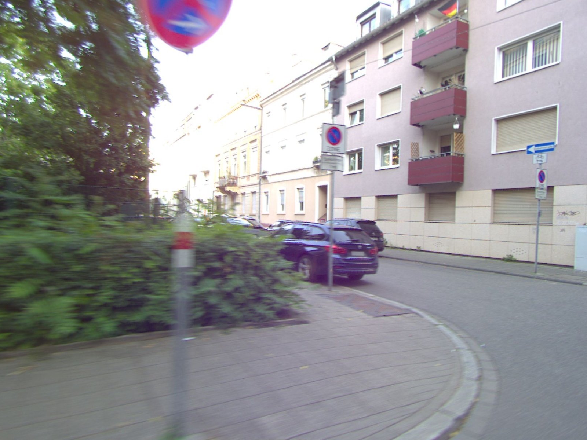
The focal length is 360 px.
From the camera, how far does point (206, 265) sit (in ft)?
14.8

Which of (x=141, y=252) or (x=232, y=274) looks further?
(x=232, y=274)

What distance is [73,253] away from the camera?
11.9 ft

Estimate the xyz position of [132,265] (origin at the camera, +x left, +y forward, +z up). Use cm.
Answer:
(181, 399, -49)

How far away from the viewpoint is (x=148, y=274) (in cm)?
409

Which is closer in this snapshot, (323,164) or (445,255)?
(323,164)

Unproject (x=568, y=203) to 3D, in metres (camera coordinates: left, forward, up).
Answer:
(-9.42, 12.73, 0.54)

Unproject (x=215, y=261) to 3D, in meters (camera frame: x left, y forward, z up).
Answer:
(1.02, 4.68, -0.52)

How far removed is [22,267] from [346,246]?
6289mm

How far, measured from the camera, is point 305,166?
2659cm

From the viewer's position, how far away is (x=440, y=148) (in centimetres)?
1832

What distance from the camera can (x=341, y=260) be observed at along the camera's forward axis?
327 inches

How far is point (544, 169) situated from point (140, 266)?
47.4 feet

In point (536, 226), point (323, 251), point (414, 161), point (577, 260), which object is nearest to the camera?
point (323, 251)

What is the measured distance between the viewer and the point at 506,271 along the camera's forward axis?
39.1ft

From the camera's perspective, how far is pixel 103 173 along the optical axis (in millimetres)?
14260

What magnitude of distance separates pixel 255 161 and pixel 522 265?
81.4 feet

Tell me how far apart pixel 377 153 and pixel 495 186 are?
278 inches

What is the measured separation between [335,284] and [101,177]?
10.6m

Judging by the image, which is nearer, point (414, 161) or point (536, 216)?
point (536, 216)

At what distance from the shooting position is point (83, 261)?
3709 millimetres

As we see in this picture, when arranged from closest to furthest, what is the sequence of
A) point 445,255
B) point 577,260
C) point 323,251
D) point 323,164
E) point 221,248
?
point 221,248 < point 323,164 < point 323,251 < point 577,260 < point 445,255

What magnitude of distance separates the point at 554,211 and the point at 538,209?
1994mm
